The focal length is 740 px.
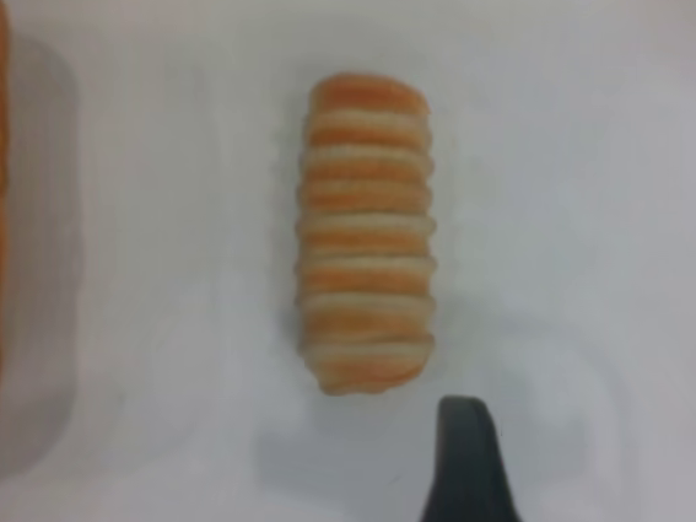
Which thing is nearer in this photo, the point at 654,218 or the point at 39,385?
the point at 39,385

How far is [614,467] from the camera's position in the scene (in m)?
0.357

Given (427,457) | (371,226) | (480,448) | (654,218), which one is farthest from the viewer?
(654,218)

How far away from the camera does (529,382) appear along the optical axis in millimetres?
357

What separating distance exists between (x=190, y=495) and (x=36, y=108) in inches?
7.48

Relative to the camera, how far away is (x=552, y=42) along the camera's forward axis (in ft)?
1.266

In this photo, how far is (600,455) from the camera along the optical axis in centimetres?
35.7

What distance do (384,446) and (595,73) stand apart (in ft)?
0.709

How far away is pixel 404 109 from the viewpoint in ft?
1.079

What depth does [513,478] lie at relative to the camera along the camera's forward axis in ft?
1.149

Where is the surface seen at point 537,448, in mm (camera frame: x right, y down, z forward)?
(89, 88, 353)

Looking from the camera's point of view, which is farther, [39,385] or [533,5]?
[533,5]

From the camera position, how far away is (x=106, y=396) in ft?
1.083

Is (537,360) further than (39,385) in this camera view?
Yes

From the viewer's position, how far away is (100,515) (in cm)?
32.3

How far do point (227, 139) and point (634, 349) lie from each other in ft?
0.724

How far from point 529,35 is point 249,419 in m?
0.237

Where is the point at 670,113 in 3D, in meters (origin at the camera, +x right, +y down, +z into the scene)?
(0.165, -0.075, 0.388)

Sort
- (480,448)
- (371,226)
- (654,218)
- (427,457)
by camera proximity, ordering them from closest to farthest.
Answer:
(480,448), (371,226), (427,457), (654,218)

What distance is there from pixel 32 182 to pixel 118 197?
38 millimetres

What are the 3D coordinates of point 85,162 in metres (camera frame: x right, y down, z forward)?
(-0.121, -0.045, 0.345)

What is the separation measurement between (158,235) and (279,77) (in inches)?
3.79

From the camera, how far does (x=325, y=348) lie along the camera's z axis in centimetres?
31.2
